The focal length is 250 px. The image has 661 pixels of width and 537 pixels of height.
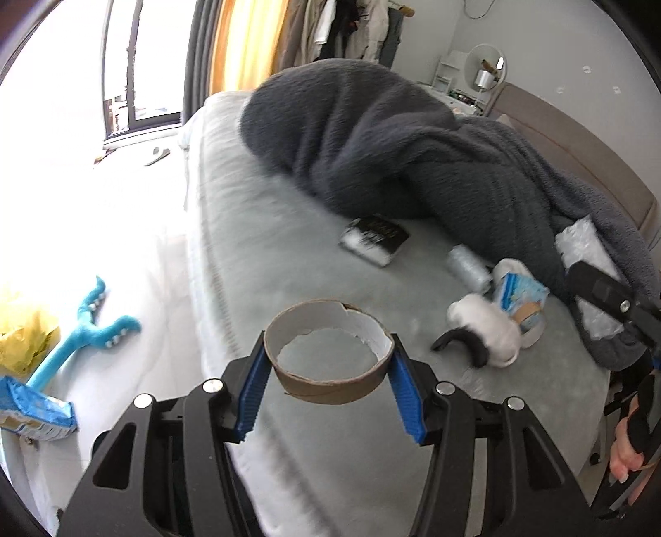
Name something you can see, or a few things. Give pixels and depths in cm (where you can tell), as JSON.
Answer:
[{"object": "cardboard ring", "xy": [328, 357]}, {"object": "bed", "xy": [288, 264], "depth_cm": 22.7}]

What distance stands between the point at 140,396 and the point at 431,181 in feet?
0.977

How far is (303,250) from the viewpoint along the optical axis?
0.245 m

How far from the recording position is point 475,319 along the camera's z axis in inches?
7.44

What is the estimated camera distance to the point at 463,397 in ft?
0.222

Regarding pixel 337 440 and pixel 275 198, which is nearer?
pixel 337 440

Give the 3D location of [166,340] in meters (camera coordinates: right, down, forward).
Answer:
(-0.432, 0.177, 0.560)

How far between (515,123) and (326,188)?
198.1 centimetres

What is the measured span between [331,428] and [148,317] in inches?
27.01

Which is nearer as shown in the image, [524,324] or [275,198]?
[524,324]

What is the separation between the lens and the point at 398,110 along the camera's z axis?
255 millimetres

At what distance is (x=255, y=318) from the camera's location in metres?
0.190

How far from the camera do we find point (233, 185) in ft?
1.030

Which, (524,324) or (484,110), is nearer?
(524,324)

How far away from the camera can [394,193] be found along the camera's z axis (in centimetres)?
28.8

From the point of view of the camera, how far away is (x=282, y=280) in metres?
0.214

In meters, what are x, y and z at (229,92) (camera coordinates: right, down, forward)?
(-0.397, -0.729, 0.771)

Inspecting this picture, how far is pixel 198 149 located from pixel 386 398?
541mm
